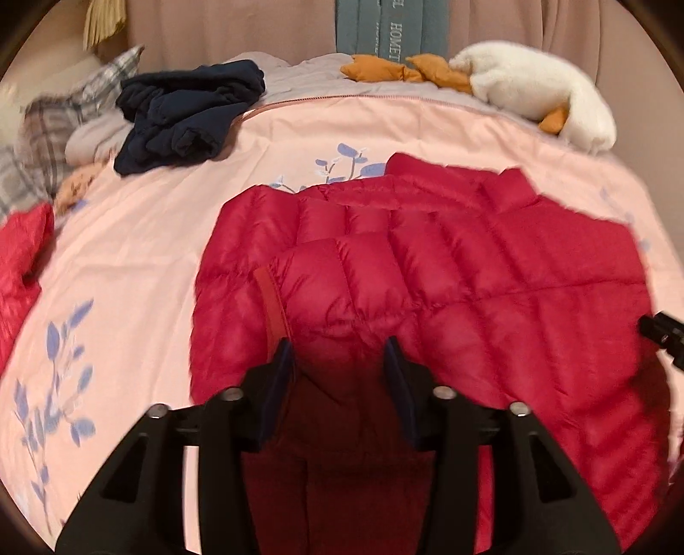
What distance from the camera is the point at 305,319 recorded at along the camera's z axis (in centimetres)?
12.1

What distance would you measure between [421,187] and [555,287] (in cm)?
15.7

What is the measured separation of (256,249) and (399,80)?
75.8cm

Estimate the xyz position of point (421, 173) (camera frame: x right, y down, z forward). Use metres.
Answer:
(0.086, -0.109, 0.252)

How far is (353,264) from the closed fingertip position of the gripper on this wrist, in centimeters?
4.4

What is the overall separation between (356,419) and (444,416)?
4.6 centimetres

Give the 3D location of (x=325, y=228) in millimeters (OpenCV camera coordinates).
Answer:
(-9, -32, 172)

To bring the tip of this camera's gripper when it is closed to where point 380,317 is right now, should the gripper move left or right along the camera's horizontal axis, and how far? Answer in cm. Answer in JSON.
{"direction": "right", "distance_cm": 2.0}

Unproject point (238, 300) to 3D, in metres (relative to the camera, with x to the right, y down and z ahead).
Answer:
(-0.052, 0.012, 0.130)

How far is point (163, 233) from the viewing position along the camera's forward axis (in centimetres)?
25.5

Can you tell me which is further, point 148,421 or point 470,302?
point 470,302

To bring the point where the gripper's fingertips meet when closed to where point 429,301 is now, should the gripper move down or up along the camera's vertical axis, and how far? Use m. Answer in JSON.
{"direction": "up", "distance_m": 0.022}

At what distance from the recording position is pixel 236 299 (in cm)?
13.1

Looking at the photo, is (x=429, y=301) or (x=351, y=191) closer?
(x=429, y=301)

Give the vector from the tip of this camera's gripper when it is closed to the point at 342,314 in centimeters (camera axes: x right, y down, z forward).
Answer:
(0.2, -1.8, -0.9)

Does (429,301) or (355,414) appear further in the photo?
(429,301)

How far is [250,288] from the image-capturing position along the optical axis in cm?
13.3

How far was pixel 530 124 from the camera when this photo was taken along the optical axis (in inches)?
16.00

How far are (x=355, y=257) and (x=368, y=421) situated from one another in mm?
85

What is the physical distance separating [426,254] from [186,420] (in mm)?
146

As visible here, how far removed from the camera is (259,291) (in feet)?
0.427

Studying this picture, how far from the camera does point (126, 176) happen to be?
36.7cm

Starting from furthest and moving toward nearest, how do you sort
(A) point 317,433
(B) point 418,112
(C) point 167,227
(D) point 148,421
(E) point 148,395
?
(B) point 418,112
(C) point 167,227
(E) point 148,395
(A) point 317,433
(D) point 148,421

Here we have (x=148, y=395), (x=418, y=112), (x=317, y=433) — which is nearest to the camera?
(x=317, y=433)

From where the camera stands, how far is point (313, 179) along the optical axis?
0.306 meters

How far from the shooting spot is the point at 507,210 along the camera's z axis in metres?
0.224

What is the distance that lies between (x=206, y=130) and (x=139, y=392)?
0.404 metres
